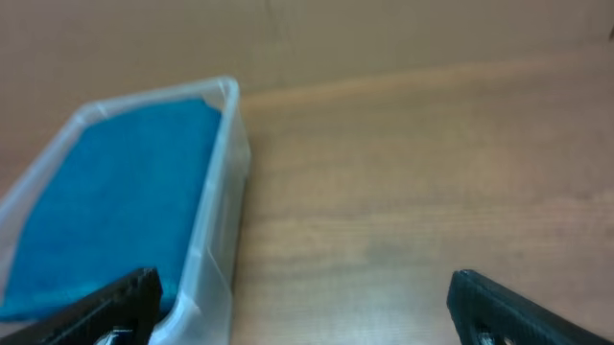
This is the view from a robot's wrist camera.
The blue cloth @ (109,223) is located 32.2 centimetres from the end effector's fingertips.
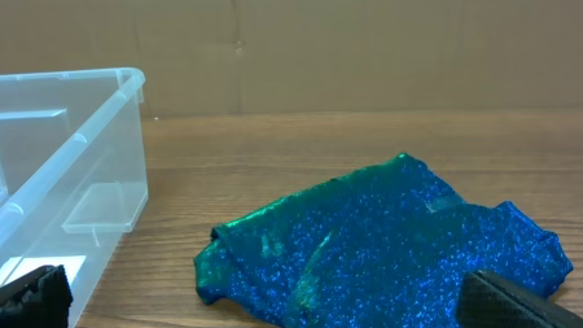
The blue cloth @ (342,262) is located 22.0 centimetres from the end effector's fingertips.
